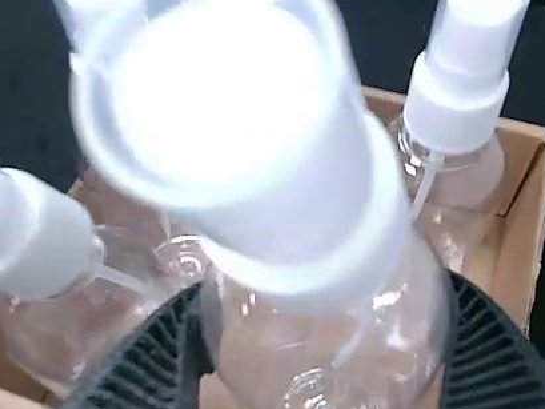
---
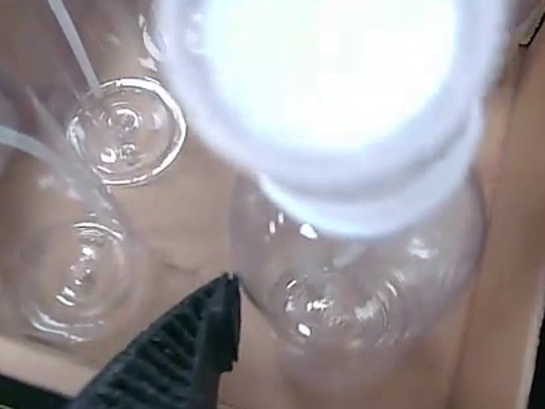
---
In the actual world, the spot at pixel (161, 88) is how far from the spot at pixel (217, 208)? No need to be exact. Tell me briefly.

Somewhere around 5 centimeters.

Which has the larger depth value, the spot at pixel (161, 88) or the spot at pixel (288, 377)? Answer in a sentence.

The spot at pixel (161, 88) lies farther out.

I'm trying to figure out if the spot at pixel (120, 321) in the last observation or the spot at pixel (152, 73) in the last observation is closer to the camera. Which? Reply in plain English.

Looks like the spot at pixel (120, 321) in the last observation.

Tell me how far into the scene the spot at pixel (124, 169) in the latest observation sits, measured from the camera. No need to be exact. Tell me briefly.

19 centimeters or so.

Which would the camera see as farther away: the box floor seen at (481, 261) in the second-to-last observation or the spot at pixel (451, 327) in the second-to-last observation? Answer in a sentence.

The box floor seen at (481, 261) in the second-to-last observation is the farther one.

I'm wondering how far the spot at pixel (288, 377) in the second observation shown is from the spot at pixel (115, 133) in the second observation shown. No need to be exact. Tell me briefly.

Estimated: 9 centimeters.

